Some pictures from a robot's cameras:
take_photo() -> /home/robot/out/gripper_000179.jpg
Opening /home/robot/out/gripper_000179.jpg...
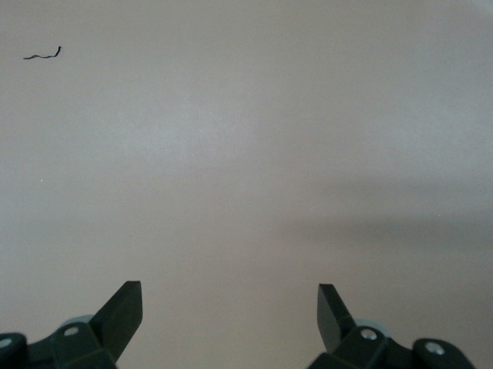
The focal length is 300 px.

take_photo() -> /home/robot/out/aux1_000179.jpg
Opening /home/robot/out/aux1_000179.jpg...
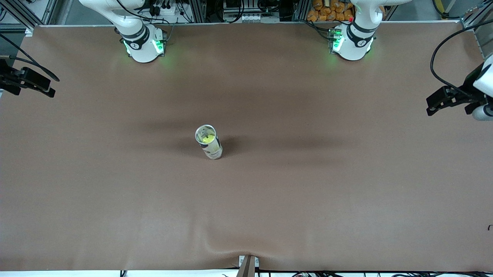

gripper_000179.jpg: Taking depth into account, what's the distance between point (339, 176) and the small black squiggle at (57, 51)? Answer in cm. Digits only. 63
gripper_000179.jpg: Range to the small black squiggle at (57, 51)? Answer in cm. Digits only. 61
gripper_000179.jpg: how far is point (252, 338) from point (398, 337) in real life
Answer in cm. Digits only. 31
